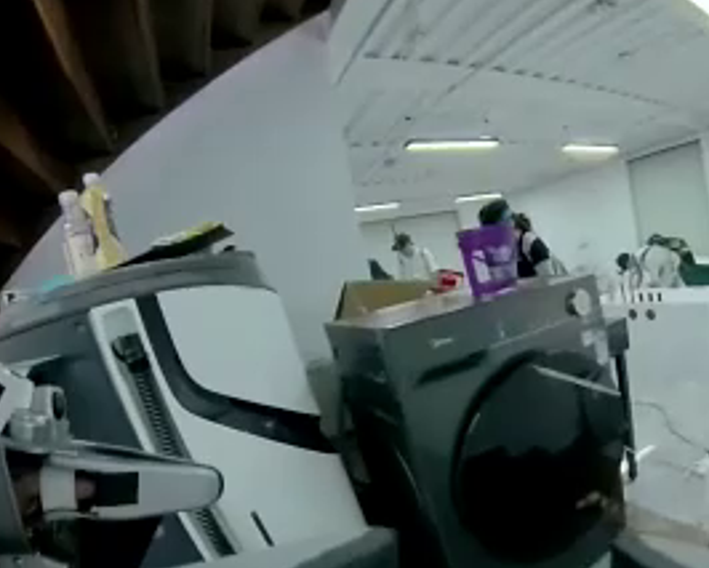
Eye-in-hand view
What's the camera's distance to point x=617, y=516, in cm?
In this image, the depth of point x=617, y=516 is roughly 84.7 centimetres.

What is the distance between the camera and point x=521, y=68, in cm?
Seen from the camera, point x=521, y=68 lies at a depth of 325.1 centimetres.

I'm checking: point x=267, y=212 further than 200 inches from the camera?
No

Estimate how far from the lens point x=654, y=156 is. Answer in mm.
The camera sees point x=654, y=156 at a depth of 4422 millimetres.

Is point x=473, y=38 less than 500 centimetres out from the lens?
Yes

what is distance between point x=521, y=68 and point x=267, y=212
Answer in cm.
The distance of point x=521, y=68 from point x=267, y=212 is about 270.1 centimetres.

